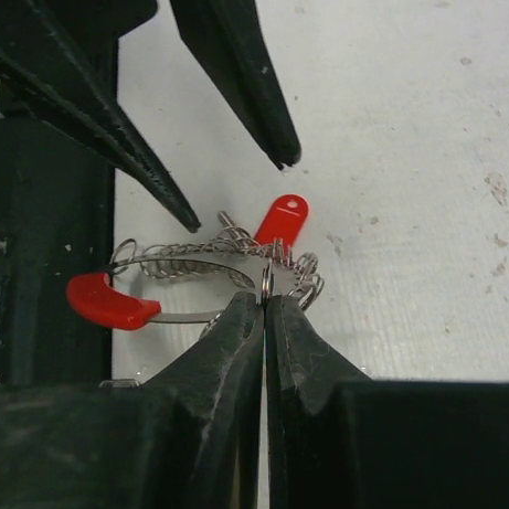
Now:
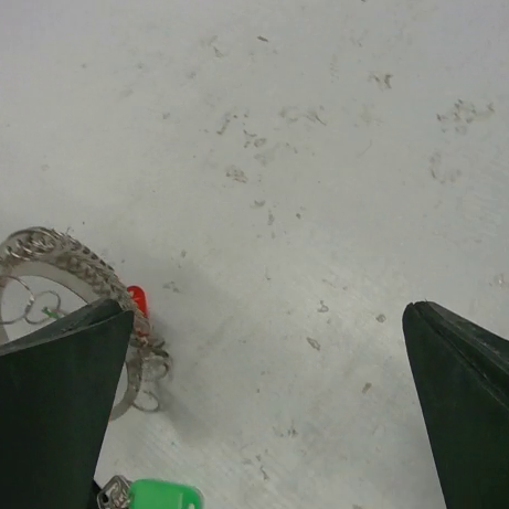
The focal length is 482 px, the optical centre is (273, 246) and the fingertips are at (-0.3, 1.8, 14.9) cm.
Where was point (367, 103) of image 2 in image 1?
out of view
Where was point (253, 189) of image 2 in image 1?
[504, 220]
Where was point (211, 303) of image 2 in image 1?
[362, 299]
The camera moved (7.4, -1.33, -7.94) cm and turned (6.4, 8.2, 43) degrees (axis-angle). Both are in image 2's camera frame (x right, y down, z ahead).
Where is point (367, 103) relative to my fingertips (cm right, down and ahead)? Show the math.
Same point in image 1: out of view, so can't triangulate
Depth: about 36.5 cm
Right of the camera = (x - centre x) * depth / focal length = (367 - 273) * 36.5 / 482 = 7.1 cm
Down from the camera = (y - centre y) * depth / focal length = (103 - 246) * 36.5 / 482 = -10.8 cm
Offset = (right, down, depth) - fingertips = (7.1, -10.8, 36.5) - (-0.3, 1.8, 14.9) = (7.4, -12.6, 21.6) cm
Is that point where the fingertips would close? no
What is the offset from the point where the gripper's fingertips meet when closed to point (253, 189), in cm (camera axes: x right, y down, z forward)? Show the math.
Same point in image 1: (504, 220)
Lens distortion: small
Without the rotation = (504, 220) rotated by (-6.4, -8.2, -43) degrees = (372, 152)
Parallax in x = 372 - 253 = 119 px
Pixels from centre = 372 - 273 = 99 px
Depth = (focal length * move right - pixels from centre * move ahead) / parallax = (482 * 7.4 - 99 * (-7.94)) / 119 = (3566.8 - (-786.06)) / 119 = 4352.86 / 119 = 36.6 cm
Right of the camera = (x - centre x) * depth / focal length = (253 - 273) * 36.6 / 482 = -1.5 cm
Down from the camera = (y - centre y) * depth / focal length = (189 - 246) * 36.6 / 482 = -4.3 cm
Offset = (right, down, depth) - fingertips = (-1.5, -4.3, 36.6) - (-0.3, 1.8, 14.9) = (-1.2, -6.1, 21.7) cm
Is that point where the fingertips would close? no
